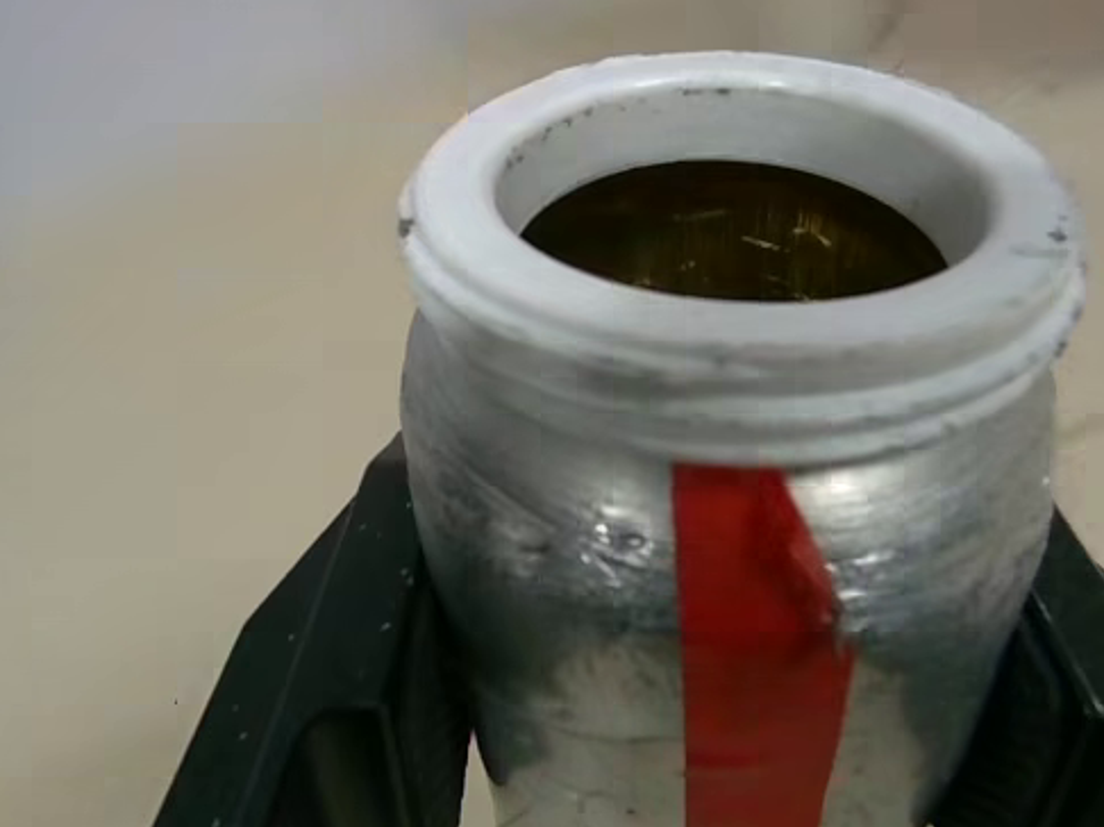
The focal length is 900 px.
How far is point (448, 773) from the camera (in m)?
0.071
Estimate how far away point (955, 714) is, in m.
0.062
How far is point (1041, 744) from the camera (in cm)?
6.1
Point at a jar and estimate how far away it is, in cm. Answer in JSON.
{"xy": [741, 494], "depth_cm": 5.3}
